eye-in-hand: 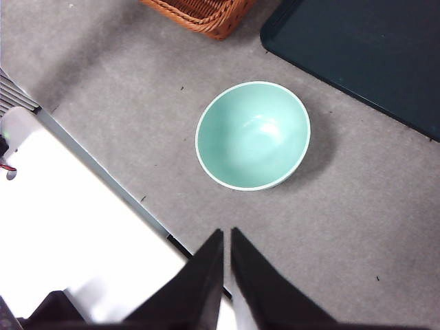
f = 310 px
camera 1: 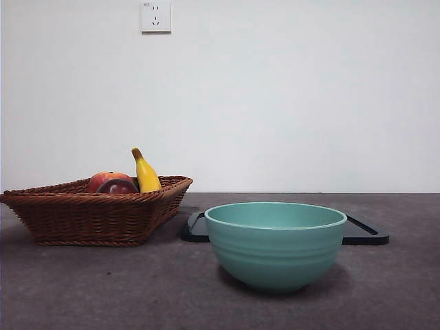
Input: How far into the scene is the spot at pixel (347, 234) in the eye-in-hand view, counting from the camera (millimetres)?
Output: 314 mm.
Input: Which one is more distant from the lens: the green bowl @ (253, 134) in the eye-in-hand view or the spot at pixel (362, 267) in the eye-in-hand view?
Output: The green bowl @ (253, 134) in the eye-in-hand view.
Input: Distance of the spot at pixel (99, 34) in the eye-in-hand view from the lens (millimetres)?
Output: 506 mm.
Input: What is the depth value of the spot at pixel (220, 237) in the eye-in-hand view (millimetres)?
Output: 114 mm.
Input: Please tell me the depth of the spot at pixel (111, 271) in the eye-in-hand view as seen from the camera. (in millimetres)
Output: 375 mm.
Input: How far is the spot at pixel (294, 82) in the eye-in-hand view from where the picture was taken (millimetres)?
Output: 383 mm.
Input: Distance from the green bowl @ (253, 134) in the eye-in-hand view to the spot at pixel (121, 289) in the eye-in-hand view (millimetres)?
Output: 239 mm.
